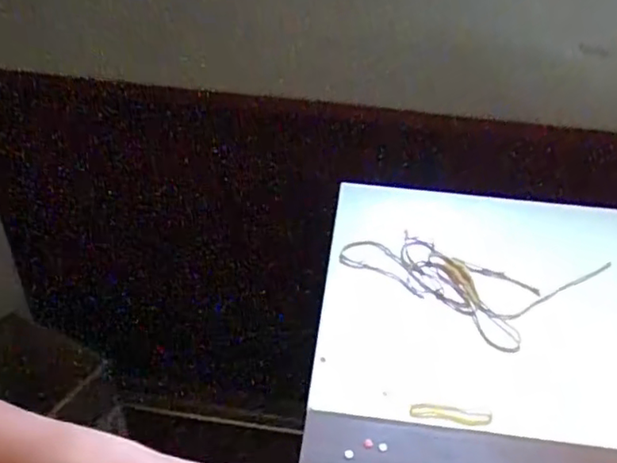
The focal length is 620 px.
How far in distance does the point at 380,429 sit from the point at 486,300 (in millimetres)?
164

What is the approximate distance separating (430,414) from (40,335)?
0.871 ft

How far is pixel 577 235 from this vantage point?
2.192 ft

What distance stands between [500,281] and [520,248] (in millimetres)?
167

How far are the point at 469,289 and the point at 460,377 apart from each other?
102 millimetres

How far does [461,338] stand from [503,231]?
23.1 centimetres

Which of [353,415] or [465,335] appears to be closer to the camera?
[353,415]

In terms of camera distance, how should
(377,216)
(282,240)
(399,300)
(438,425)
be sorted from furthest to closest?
(377,216) → (399,300) → (282,240) → (438,425)

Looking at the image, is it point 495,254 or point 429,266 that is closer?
point 429,266

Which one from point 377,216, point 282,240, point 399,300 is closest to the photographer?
point 282,240

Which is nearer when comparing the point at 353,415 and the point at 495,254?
the point at 353,415

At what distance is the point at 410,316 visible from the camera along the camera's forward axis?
493 mm

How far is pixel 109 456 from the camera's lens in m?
0.241

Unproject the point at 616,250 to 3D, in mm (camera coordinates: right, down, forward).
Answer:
(336, 21, 674)

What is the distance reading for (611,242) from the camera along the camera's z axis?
0.669 metres

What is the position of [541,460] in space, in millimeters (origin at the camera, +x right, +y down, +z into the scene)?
(148, 145, 393)

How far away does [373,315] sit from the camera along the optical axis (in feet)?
1.609

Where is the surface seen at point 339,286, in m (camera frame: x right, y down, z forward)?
(0.026, 0.047, 0.523)

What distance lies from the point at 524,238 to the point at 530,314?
18.8 cm

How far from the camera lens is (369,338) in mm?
468

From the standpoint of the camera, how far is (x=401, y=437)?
40.0 centimetres

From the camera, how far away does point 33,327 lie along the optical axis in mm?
408

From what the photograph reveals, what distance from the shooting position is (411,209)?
66.4 cm
